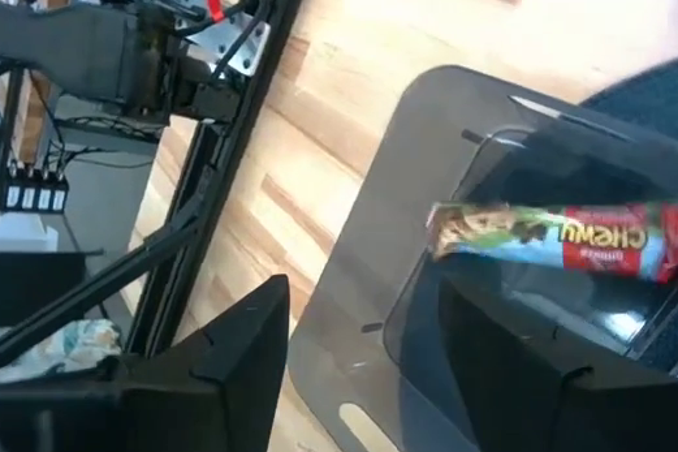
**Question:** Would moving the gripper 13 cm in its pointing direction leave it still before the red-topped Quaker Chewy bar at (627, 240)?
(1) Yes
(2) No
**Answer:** (2)

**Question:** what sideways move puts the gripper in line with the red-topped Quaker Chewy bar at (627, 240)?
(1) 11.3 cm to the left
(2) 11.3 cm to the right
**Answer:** (2)

